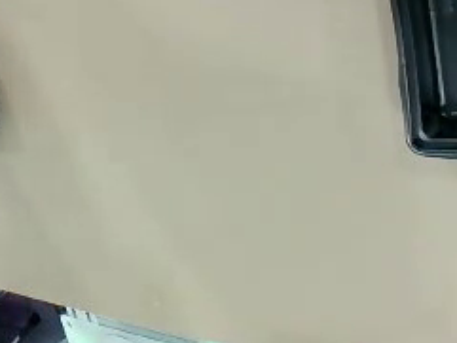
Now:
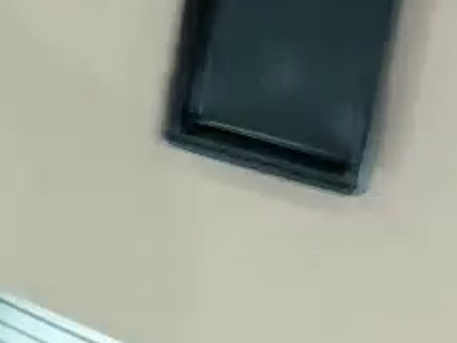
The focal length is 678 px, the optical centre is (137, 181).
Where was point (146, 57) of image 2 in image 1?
[359, 54]
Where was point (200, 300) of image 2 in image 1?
out of view
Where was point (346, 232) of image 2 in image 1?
out of view
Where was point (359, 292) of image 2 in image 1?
out of view
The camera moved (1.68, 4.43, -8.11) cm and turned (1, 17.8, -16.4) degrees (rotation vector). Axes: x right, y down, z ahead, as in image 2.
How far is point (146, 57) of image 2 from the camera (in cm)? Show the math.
Match in image 1: (359, 54)
Lens distortion: too large to triangulate
Depth ≈ 47.7 cm
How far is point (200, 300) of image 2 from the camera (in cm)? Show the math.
Match in image 1: out of view, so can't triangulate
Depth ≈ 50.4 cm
